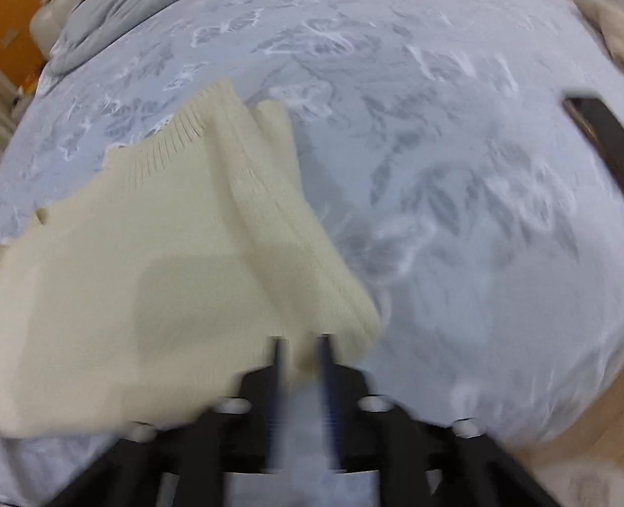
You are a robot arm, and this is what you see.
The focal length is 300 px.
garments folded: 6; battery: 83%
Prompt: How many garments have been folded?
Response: 6 garments

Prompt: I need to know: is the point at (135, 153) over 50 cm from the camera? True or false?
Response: false

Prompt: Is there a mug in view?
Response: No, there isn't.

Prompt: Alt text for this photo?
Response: A cream knitted garment lies on a pale bed cover in front of a black two-fingered gripper.

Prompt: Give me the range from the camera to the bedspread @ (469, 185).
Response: 18.5 cm

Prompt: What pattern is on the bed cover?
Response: Flowers and leaves.

